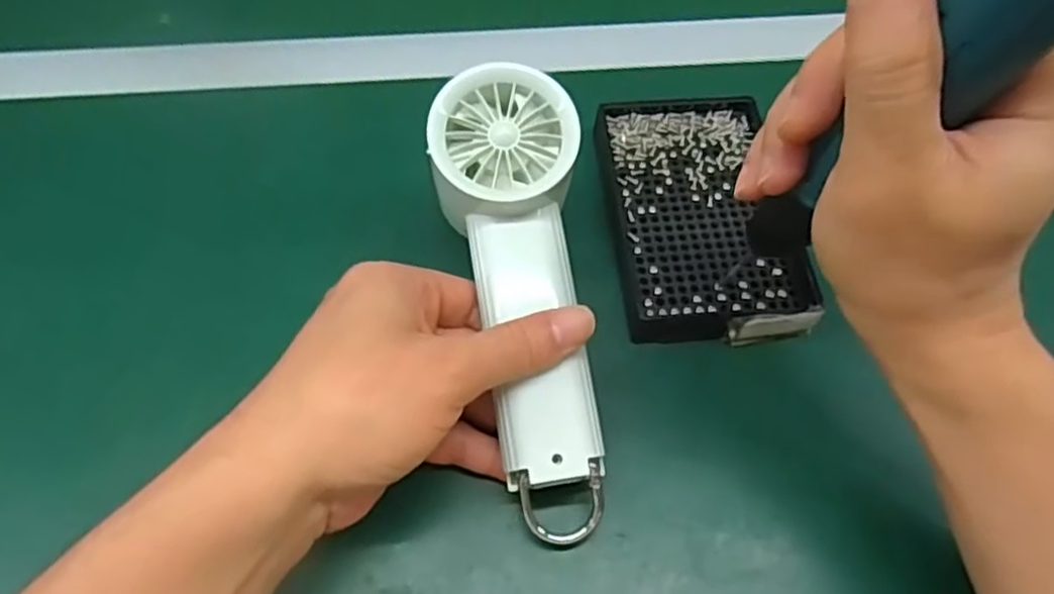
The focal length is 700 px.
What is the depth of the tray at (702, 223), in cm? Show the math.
Edges: (708, 98), (708, 340)
True size ≈ 12.6 cm
Size in pixels = 340 − 98 = 242 px
Depth = focal length × true size / size in pixels = 700 × 12.6 / 242 = 36.4 cm
